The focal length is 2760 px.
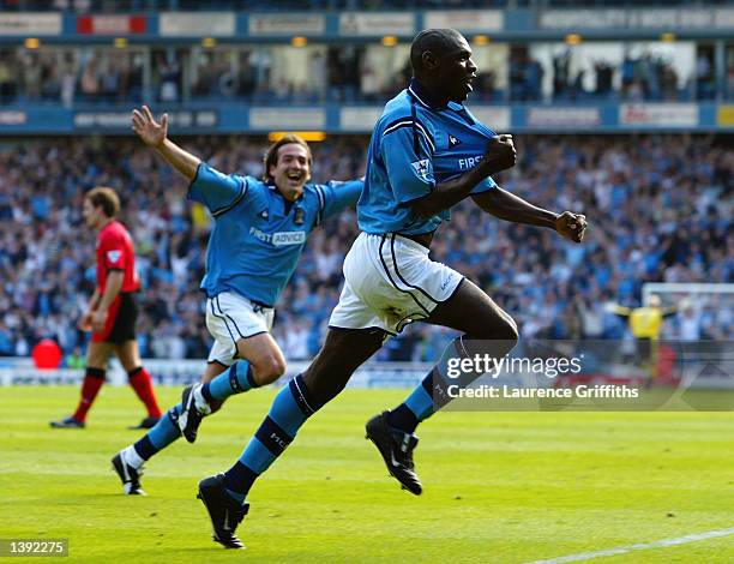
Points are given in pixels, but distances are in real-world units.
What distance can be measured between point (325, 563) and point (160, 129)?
4.06 m

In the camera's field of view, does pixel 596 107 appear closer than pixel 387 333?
No

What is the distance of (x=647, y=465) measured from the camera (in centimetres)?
2255

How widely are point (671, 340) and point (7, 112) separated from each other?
29.3 metres

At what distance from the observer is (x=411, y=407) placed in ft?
48.2

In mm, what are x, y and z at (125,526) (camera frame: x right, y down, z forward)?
(-1329, 1342, 15164)

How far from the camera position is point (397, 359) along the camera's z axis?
5781cm

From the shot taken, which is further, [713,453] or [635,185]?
[635,185]

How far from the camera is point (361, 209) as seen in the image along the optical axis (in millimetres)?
14094

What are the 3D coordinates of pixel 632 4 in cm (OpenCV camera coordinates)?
(719, -752, 7462)

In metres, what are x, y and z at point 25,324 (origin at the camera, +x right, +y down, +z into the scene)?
(-7.77, 0.97, 62.75)

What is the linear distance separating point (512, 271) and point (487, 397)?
28.6 meters

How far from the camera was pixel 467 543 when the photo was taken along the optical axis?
13781 millimetres

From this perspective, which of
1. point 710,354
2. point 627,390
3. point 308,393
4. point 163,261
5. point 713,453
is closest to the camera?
point 308,393

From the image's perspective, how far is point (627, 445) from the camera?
2666 centimetres

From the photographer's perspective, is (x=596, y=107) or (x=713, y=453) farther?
(x=596, y=107)

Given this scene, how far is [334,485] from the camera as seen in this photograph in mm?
19578

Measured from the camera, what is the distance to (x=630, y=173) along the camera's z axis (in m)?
71.6

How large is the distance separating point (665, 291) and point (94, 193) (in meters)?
30.0

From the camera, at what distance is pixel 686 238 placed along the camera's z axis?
6444 cm

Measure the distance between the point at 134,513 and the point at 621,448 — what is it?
10.5 metres

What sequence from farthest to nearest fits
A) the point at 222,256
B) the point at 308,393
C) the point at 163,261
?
the point at 163,261 > the point at 222,256 > the point at 308,393

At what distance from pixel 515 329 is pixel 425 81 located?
1334mm
